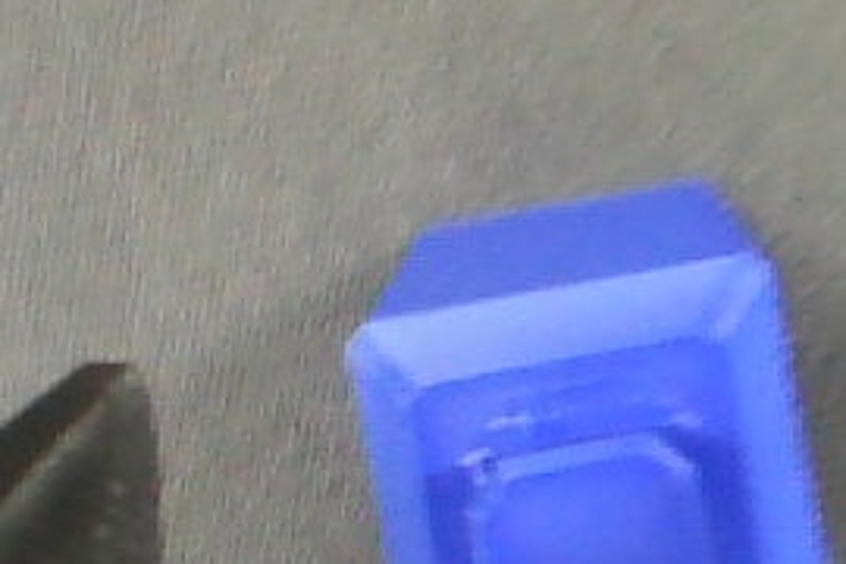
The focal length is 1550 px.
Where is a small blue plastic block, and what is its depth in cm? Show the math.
Location: (571, 368)
Endpoints: (380, 496), (796, 417)
Size in pixels = sqrt((796 - 380)^2 + (496 - 417)^2) = 423 px
Actual size ≈ 4.5 cm
Depth = focal length * actual size / size in pixels = 1550 * 4.5 / 423 = 16.5 cm
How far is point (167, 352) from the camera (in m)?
0.235
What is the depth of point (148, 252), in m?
0.234
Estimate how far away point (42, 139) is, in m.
0.232
